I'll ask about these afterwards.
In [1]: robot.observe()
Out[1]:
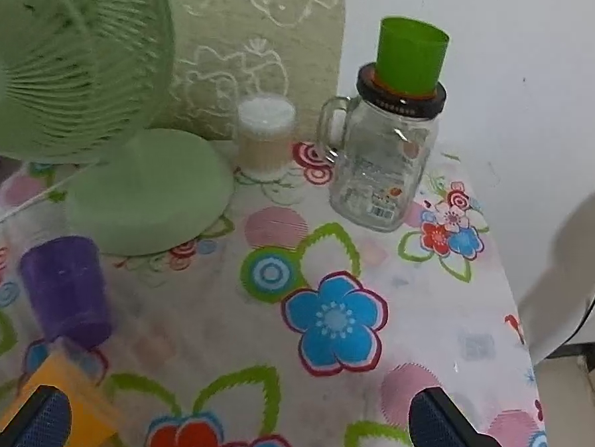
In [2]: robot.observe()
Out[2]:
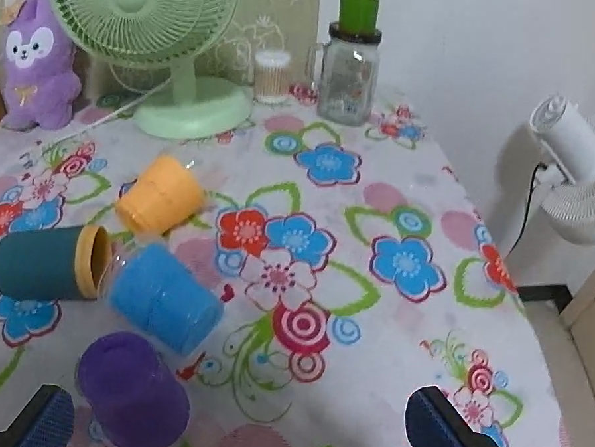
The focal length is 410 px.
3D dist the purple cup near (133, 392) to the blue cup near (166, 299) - 3.5 inches
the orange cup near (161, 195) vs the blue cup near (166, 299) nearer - the blue cup
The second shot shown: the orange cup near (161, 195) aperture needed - 3.2 inches
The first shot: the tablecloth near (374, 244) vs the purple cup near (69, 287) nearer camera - the purple cup
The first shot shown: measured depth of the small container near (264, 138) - 14.7 inches
